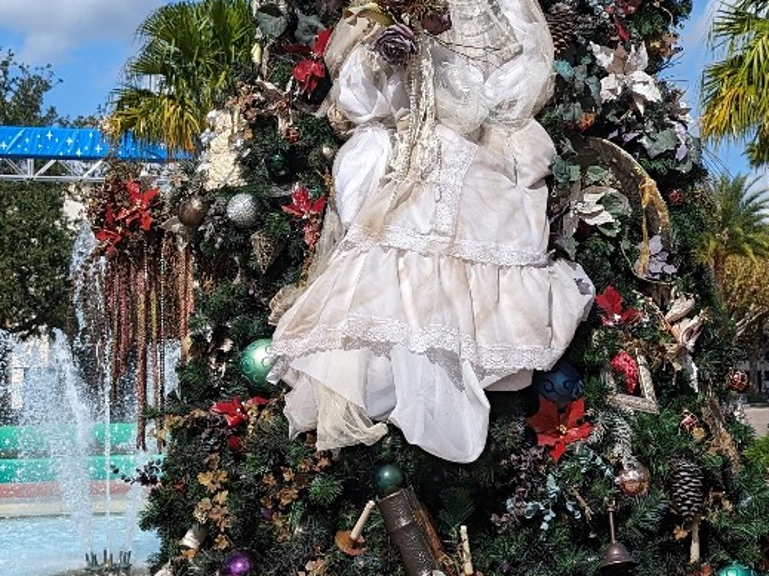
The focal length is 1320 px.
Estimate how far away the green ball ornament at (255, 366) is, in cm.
442.6
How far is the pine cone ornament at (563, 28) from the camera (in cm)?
445.5
